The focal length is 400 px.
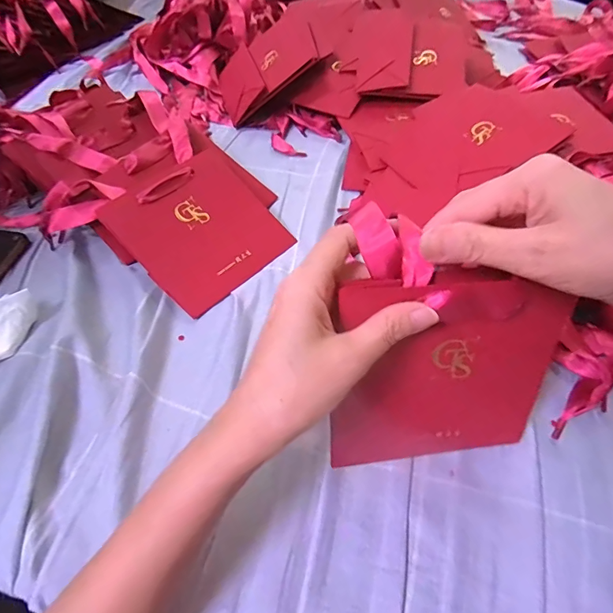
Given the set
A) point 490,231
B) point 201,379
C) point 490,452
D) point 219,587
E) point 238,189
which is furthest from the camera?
point 238,189

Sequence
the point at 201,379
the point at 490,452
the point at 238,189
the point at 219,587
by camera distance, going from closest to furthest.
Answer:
the point at 219,587 → the point at 490,452 → the point at 201,379 → the point at 238,189

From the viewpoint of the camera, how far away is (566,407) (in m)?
0.307

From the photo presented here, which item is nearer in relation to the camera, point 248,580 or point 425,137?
point 248,580

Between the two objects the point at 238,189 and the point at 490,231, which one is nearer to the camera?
the point at 490,231

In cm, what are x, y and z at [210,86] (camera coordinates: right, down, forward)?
(-14.8, -33.9, 61.8)

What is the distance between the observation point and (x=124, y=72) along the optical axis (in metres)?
0.677

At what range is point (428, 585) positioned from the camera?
244 mm

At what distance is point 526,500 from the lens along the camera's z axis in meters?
0.270

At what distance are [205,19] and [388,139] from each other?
391 mm

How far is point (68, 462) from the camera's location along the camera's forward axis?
28.7 cm

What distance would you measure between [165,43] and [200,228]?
1.483ft

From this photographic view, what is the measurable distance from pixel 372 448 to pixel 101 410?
20.8cm

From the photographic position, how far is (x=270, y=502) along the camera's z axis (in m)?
0.270

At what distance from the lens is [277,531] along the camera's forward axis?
0.854 feet

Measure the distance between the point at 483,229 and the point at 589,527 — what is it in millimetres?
217

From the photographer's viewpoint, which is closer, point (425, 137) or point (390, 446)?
point (390, 446)

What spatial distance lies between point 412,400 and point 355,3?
66.0cm

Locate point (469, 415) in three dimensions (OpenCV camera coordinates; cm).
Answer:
(11.1, 7.4, 27.1)

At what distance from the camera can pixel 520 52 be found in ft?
2.313

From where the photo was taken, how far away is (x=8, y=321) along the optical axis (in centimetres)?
33.6

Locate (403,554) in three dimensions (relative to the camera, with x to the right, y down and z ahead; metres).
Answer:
(0.062, 0.157, 0.253)

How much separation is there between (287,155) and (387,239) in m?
0.359
